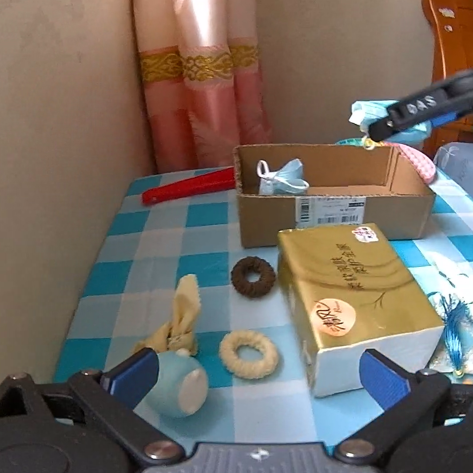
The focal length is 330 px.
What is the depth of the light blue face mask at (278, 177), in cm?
34.6
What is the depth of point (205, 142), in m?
0.581
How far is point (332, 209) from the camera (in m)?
0.337
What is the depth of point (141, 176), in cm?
57.8
